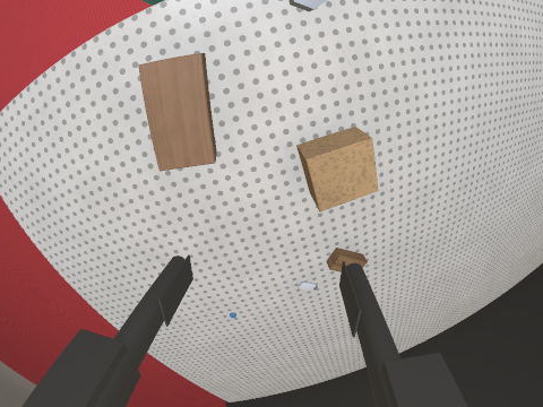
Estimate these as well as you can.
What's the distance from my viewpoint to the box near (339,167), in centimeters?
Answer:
24 centimeters
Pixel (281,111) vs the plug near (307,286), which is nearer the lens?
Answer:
pixel (281,111)
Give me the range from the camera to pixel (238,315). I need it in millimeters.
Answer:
403 millimeters
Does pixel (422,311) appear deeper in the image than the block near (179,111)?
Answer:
yes
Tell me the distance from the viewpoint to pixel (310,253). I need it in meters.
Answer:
0.35 meters
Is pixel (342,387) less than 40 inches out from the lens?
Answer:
yes
